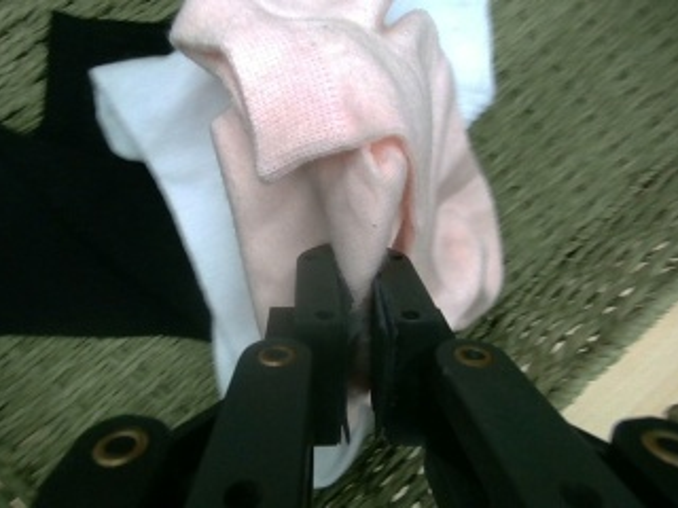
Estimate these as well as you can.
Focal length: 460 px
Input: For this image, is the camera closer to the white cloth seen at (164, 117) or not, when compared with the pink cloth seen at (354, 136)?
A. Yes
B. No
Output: B.
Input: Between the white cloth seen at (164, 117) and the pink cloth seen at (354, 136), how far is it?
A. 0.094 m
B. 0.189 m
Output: A.
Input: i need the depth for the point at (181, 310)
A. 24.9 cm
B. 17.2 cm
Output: B.
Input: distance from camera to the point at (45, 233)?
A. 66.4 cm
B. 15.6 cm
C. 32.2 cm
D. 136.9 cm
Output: B.
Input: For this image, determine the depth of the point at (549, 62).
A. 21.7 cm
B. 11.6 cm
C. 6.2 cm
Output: A.
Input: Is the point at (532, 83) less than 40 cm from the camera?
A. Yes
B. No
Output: A.
